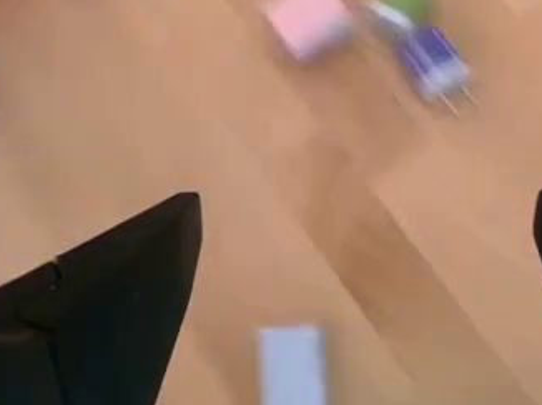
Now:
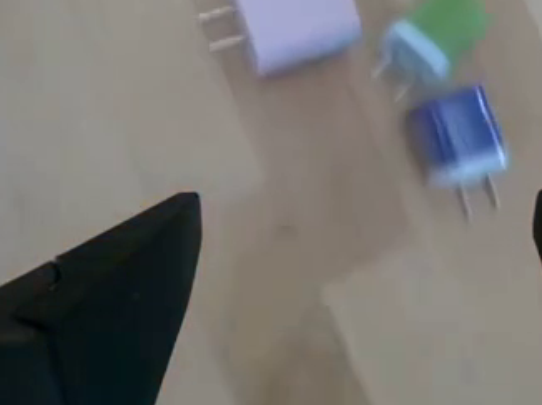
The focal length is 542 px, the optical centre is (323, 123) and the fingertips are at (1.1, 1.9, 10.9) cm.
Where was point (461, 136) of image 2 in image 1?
[434, 64]
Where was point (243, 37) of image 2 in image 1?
[284, 44]
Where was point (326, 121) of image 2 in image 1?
[348, 81]
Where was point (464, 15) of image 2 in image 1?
out of view
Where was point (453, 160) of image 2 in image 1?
[431, 80]
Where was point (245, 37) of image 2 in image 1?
[284, 44]
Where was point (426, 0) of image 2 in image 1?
out of view
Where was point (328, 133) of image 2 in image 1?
[351, 87]
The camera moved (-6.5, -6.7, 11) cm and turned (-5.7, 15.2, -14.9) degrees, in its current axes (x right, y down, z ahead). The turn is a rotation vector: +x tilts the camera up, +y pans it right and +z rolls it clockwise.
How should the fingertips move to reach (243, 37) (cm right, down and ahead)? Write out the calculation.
Match in image 1: (284, 44)
Lens distortion: small
With the camera's turn undone = (284, 44) rotated by (5.7, -15.2, 14.9) degrees = (163, -45)
Shift in y = -45 - 37 = -82 px
Pixels from centre = -45 - 123 = -168 px
Depth = (focal length * move down - pixels from centre * move ahead) / shift = (542 * (-6.7) - (-168) * 11) / (-82) = (-3631.4 - (-1848)) / (-82) = -1783.4 / (-82) = 21.7 cm
Right of the camera = (x - centre x) * depth / focal length = (243 - 323) * 21.7 / 542 = -3.2 cm
Down from the camera = (y - centre y) * depth / focal length = (37 - 123) * 21.7 / 542 = -3.4 cm
From the fingertips = (right, down, depth) - fingertips = (-3.2, -3.4, 21.7) - (1.1, 1.9, 10.9) = (-4.3, -5.3, 10.8) cm
Between the fingers? no
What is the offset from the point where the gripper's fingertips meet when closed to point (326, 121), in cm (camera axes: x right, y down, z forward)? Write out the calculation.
Match in image 1: (348, 81)
Lens distortion: small
With the camera's turn undone = (348, 81) rotated by (5.7, -15.2, 14.9) degrees = (221, 14)
Shift in y = 14 - 121 = -107 px
Pixels from centre = 14 - 123 = -109 px
Depth = (focal length * move down - pixels from centre * move ahead) / shift = (542 * (-6.7) - (-109) * 11) / (-107) = (-3631.4 - (-1199)) / (-107) = -2432.4 / (-107) = 22.7 cm
Right of the camera = (x - centre x) * depth / focal length = (326 - 323) * 22.7 / 542 = 0.1 cm
Down from the camera = (y - centre y) * depth / focal length = (121 - 123) * 22.7 / 542 = -0.1 cm
From the fingertips = (right, down, depth) - fingertips = (0.1, -0.1, 22.7) - (1.1, 1.9, 10.9) = (-1.0, -2.0, 11.8) cm
Between the fingers? no
